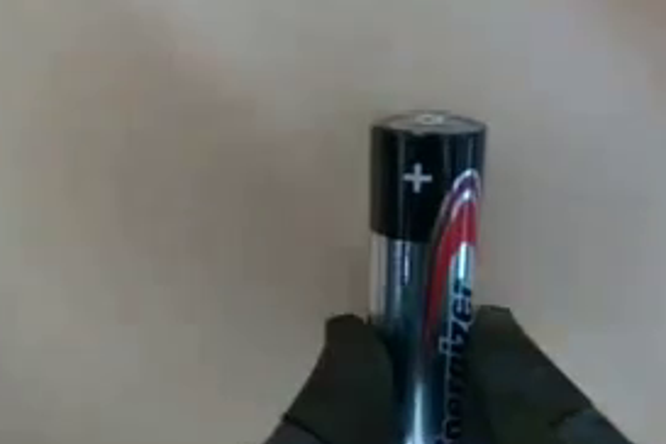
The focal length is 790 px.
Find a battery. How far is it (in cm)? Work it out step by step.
Pixel: (428, 142)
Edge pixels: (372, 304), (472, 304)
Size in pixels = 472 - 372 = 100 px
Actual size ≈ 1.3 cm
Distance from the camera = focal length · actual size / size in pixels = 790 · 1.3 / 100 = 10.3 cm
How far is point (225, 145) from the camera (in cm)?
11.1
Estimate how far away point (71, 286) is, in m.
0.115
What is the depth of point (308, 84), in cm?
10.9
